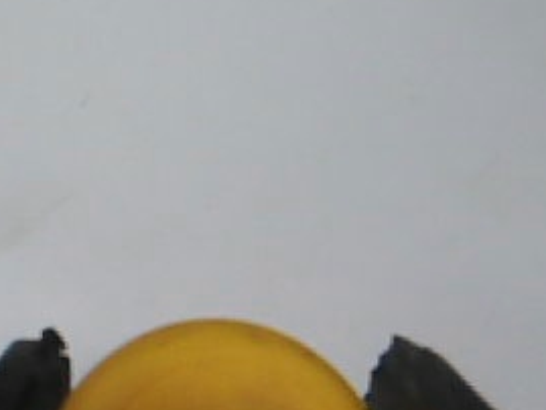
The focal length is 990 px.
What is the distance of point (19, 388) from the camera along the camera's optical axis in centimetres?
10.5

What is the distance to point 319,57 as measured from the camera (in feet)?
0.687

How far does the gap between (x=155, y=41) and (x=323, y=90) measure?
36 mm

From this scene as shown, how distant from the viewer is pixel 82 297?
0.182m

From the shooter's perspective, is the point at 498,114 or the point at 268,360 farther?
the point at 498,114

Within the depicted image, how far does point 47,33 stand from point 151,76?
0.023 meters

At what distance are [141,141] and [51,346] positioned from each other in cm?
8.1

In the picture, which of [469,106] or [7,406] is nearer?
[7,406]

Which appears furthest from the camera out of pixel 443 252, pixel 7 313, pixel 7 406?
pixel 443 252

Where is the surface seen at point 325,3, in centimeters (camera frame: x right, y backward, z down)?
(1.1, -21.5, -4.4)

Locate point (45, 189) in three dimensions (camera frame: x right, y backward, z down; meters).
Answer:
(-0.043, -0.188, -0.003)

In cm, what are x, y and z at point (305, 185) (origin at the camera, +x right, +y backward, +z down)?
(0.6, -19.8, -0.4)

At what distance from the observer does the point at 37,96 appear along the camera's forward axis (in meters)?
0.194

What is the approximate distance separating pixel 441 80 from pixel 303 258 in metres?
0.052

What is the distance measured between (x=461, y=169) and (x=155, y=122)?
63mm

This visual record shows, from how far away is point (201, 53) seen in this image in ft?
0.671

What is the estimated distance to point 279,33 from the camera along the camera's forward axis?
0.210 metres

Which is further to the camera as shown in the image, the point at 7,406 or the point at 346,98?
the point at 346,98

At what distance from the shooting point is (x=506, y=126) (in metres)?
0.212

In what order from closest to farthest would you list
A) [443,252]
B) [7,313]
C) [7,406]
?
[7,406], [7,313], [443,252]

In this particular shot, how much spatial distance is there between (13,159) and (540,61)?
0.114 m

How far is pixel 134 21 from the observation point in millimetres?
204

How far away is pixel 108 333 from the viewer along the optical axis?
0.592 ft
